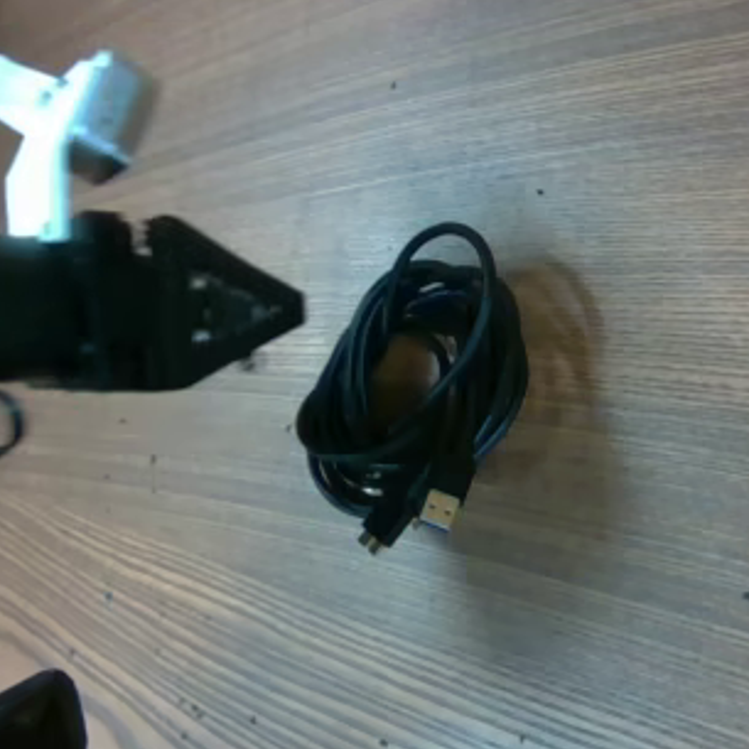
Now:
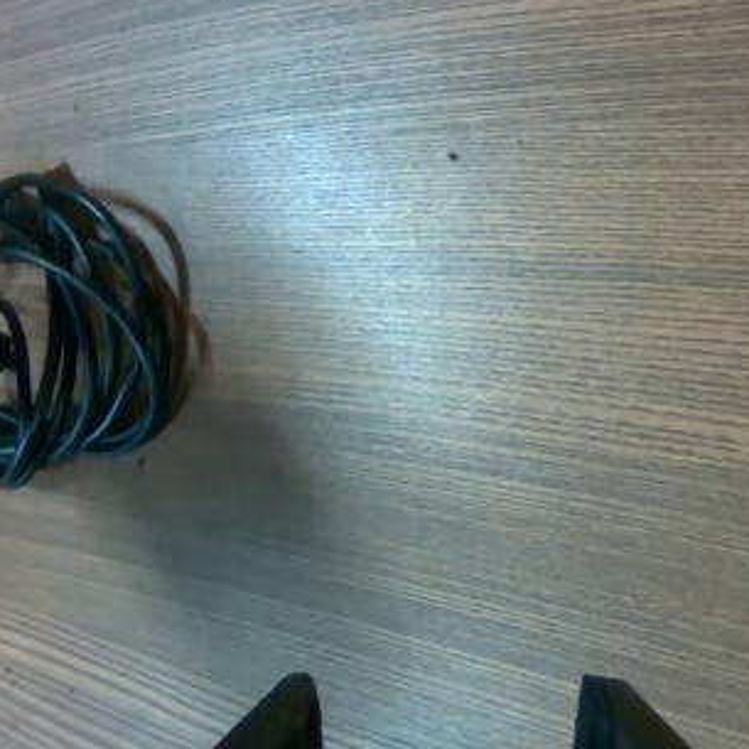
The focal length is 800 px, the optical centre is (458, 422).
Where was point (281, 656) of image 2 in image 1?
[374, 581]
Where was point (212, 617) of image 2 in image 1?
[325, 550]
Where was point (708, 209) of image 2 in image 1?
[718, 218]
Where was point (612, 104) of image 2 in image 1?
[654, 149]
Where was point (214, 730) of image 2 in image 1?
[314, 646]
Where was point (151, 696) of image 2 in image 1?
[268, 619]
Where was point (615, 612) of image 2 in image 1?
[635, 530]
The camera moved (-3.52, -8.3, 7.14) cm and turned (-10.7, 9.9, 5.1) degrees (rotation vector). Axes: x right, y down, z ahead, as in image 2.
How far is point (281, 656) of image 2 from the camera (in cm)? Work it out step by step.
Match in image 1: (374, 581)
Lens distortion: small
With the camera's turn undone = (374, 581) rotated by (10.7, -9.9, -5.1) degrees = (241, 445)
Shift in y = 445 - 656 = -211 px
Pixels from centre = 445 - 422 = 23 px
Depth = (focal length · move down - pixels from centre · move ahead) / shift = (800 · (-8.3) - 23 · 7.14) / (-211) = (-6640 - 164.22) / (-211) = -6804.22 / (-211) = 32.2 cm
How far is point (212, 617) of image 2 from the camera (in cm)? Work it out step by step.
Match in image 1: (325, 550)
Lens distortion: small
With the camera's turn undone = (325, 550) rotated by (10.7, -9.9, -5.1) degrees = (186, 420)
Shift in y = 420 - 617 = -197 px
Pixels from centre = 420 - 422 = -2 px
Depth = (focal length · move down - pixels from centre · move ahead) / shift = (800 · (-8.3) - (-2) · 7.14) / (-197) = (-6640 - (-14.28)) / (-197) = -6625.72 / (-197) = 33.6 cm
